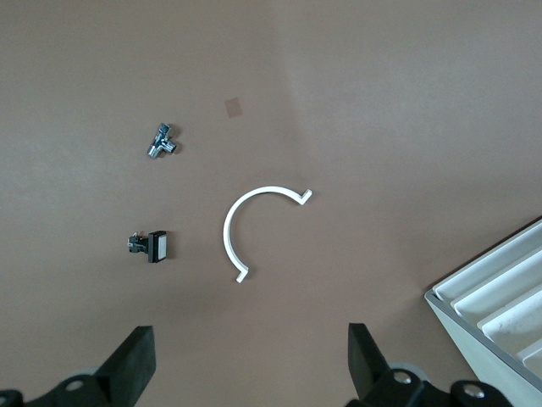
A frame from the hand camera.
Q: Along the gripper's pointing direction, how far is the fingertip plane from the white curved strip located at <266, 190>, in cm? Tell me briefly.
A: 40.5 cm ahead.
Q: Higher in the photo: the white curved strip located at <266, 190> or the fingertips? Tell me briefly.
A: The white curved strip located at <266, 190> is higher in the photo.
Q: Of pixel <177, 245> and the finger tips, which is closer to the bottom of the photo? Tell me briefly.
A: The finger tips are nearer the bottom of the photo than pixel <177, 245>.
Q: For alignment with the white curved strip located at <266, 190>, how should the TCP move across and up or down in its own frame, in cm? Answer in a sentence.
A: Move 0.3 cm left and 5.6 cm up.
